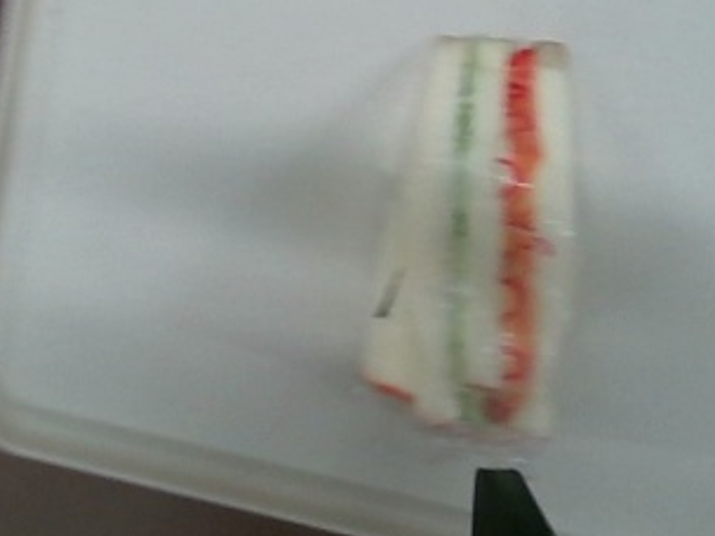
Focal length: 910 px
* **tray (x, y):** (182, 83)
* **viewer distance to the point at (64, 356):** 38.3 centimetres
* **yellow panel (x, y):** not visible
* **depth of the sandwich:** 30.7 centimetres
